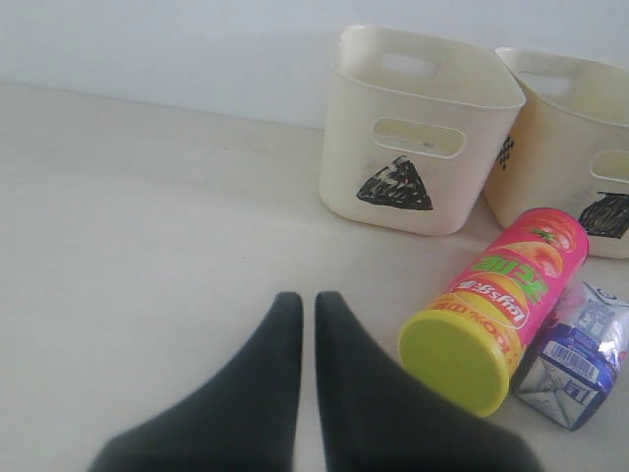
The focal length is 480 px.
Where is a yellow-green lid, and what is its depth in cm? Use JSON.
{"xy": [448, 353], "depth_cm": 29.6}
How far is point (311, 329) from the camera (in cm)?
11.2
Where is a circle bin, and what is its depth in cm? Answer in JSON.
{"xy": [425, 107], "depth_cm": 39.6}
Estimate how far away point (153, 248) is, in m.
0.409
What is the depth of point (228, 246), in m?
0.427
